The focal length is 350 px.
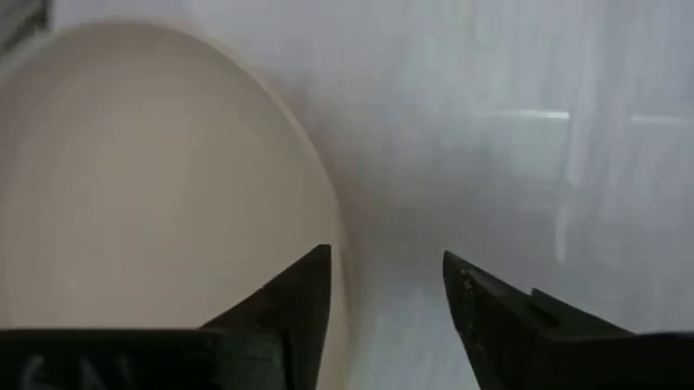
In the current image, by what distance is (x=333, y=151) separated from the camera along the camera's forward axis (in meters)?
0.154

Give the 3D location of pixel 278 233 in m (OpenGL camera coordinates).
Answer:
(-0.033, -0.017, -0.163)

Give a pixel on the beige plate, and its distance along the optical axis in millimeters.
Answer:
(153, 184), 185 millimeters

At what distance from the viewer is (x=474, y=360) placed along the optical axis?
0.085m

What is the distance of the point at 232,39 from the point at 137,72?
0.192 feet

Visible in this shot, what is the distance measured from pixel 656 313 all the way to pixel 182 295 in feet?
0.649

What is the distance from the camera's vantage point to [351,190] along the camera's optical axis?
0.152 metres

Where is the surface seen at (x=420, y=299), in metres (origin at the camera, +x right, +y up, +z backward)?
(0.029, -0.041, -0.141)

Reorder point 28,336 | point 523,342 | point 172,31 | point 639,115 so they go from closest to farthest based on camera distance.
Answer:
point 28,336 < point 523,342 < point 639,115 < point 172,31

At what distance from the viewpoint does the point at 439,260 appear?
139 mm

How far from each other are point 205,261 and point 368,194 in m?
0.090

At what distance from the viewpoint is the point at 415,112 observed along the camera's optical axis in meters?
0.141

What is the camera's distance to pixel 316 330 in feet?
0.273

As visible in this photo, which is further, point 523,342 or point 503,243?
point 503,243

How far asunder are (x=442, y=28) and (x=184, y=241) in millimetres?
156

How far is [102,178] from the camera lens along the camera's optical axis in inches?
7.67

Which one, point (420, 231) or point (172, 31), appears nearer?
point (420, 231)

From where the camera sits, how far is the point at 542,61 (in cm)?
12.6
